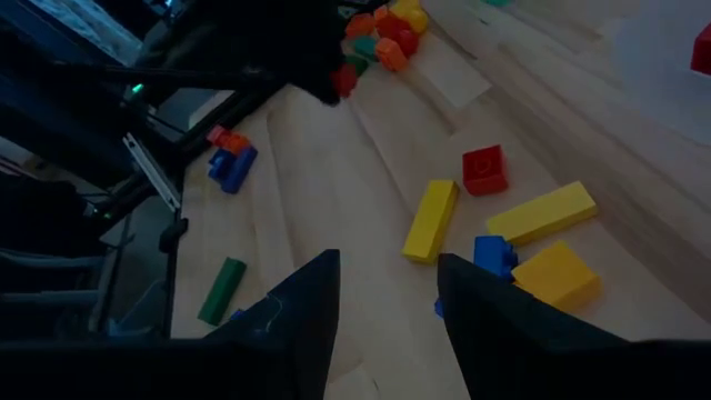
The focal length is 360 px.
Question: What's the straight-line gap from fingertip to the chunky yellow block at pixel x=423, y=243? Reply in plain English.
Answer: Roughly 19.3 cm.

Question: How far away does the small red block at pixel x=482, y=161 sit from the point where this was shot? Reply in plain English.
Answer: Around 29.8 cm.

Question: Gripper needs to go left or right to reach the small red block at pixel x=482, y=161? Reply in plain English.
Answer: Hmm, right.

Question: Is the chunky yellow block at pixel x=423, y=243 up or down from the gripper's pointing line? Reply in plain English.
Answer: The gripper should go down.

